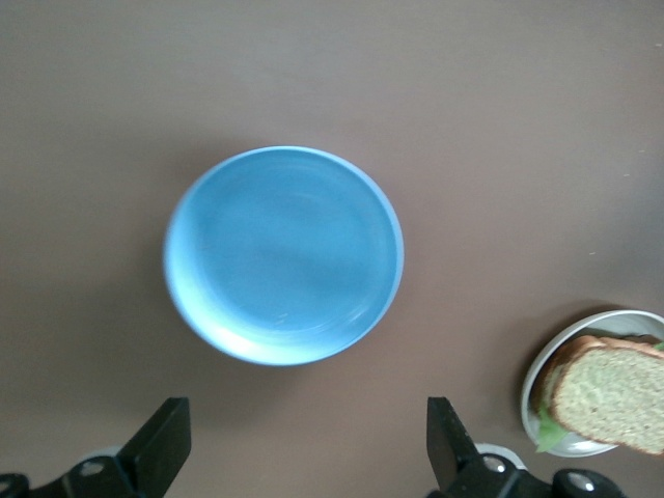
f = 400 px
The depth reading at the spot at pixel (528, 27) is 33.5 centimetres.
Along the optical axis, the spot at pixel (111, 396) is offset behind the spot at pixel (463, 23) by 6.5 centimetres.
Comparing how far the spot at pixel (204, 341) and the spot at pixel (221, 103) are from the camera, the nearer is the spot at pixel (221, 103).
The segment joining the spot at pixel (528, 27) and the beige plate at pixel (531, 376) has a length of 34.7 centimetres.
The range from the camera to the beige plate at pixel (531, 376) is 44.1 centimetres.
